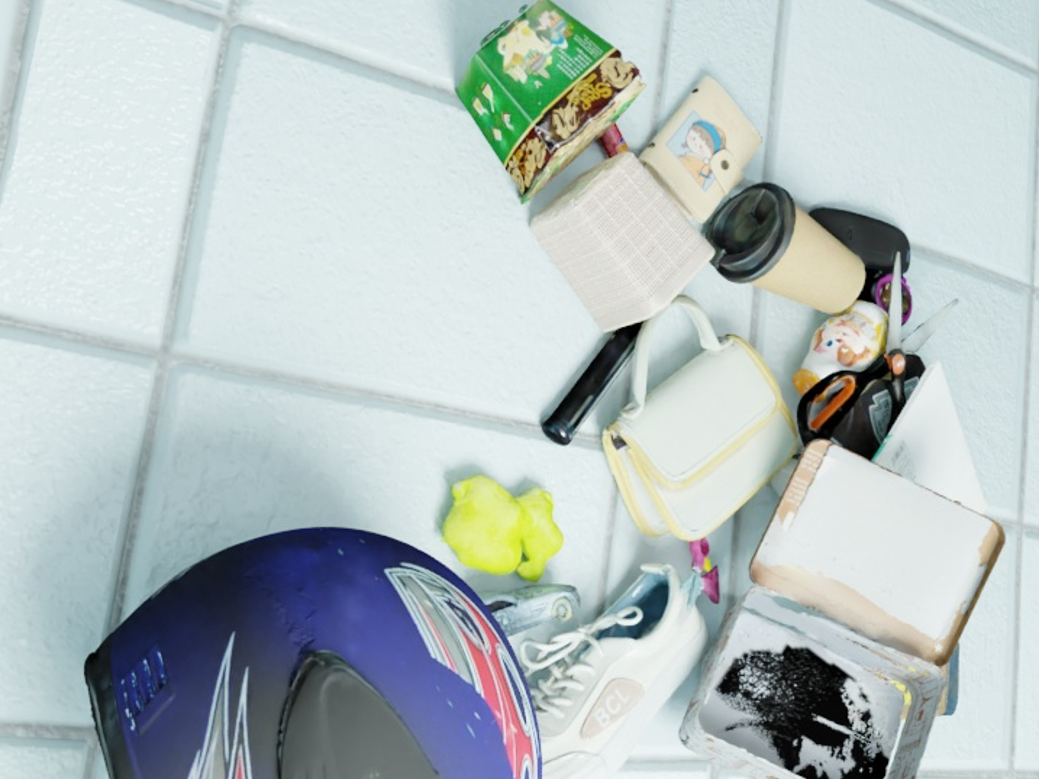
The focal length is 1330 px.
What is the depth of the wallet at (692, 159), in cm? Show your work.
Opposite edges: (741, 108), (667, 190)
Physical span ≈ 9.7 cm
Apparent span = sqrt((741 - 667)^2 + (190 - 108)^2) = 110 px
Depth = focal length * physical span / apparent span = 1330 * 9.7 / 110 = 117.3 cm
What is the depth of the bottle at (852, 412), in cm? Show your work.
Opposite edges: (803, 445), (920, 356)
Physical span ≈ 13.5 cm
Apparent span = sqrt((920 - 803)^2 + (445 - 356)^2) = 147 px
Depth = focal length * physical span / apparent span = 1330 * 13.5 / 147 = 122.1 cm
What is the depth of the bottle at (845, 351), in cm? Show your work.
Opposite edges: (792, 377), (887, 322)
Physical span ≈ 9.9 cm
Apparent span = sqrt((887 - 792)^2 + (377 - 322)^2) = 110 px
Depth = focal length * physical span / apparent span = 1330 * 9.9 / 110 = 119.7 cm
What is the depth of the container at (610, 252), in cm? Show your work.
Opposite edges: (575, 180), (666, 307)
Physical span ≈ 12.6 cm
Apparent span = sqrt((666 - 575)^2 + (307 - 180)^2) = 156 px
Depth = focal length * physical span / apparent span = 1330 * 12.6 / 156 = 107.4 cm
